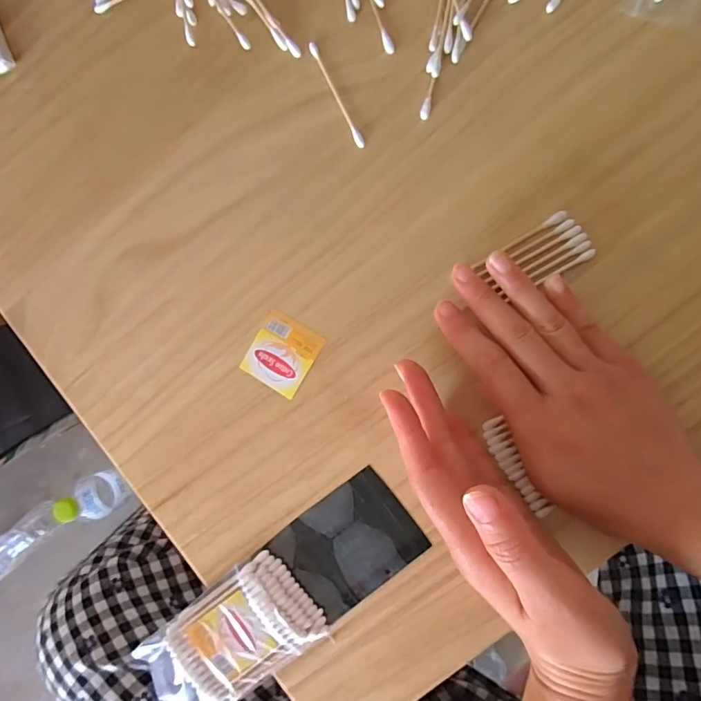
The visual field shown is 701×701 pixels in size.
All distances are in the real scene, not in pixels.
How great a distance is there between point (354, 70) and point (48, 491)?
947mm

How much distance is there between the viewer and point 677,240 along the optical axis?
0.270m

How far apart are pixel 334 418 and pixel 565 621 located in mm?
156

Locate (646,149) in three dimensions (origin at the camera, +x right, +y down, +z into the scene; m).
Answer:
(0.166, -0.113, 0.273)

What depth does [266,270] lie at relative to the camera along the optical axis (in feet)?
0.983

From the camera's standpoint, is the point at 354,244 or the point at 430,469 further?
the point at 354,244

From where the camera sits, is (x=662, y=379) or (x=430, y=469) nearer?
(x=430, y=469)

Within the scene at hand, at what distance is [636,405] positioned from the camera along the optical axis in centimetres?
24.0

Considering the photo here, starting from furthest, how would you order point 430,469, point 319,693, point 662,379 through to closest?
1. point 319,693
2. point 662,379
3. point 430,469

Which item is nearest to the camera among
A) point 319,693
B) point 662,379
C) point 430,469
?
point 430,469

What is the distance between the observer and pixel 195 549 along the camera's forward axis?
1.006 ft

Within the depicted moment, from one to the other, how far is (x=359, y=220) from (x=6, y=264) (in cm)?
23.8

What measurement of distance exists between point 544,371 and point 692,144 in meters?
0.158

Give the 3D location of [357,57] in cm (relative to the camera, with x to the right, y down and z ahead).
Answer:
(0.4, -17.5, 29.1)

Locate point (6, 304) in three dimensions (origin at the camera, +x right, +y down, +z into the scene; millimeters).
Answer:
(-228, -31, 323)

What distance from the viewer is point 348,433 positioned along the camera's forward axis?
295 millimetres

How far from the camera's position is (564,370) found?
243 millimetres

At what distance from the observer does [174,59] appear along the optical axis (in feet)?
0.992

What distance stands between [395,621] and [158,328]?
0.232 meters

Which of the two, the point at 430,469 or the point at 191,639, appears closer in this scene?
the point at 430,469

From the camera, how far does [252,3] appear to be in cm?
28.8

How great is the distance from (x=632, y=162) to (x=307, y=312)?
0.668 feet

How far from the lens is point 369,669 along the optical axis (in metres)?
0.295
